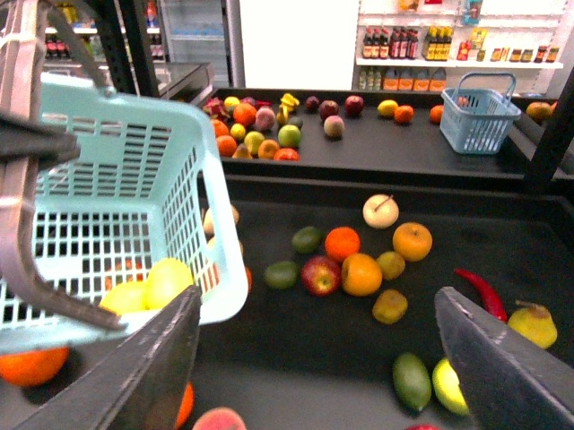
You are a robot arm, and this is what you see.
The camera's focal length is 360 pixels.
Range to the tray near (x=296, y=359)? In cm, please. 62.0
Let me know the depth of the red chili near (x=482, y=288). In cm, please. 73.7
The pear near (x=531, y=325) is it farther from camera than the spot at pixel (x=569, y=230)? no
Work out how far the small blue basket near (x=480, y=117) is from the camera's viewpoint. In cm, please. 125.7
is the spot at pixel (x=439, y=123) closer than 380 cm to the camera yes
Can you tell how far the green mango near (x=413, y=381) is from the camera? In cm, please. 54.5
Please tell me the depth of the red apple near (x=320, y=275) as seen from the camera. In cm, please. 70.7
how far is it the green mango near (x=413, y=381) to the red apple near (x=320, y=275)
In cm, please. 24.8
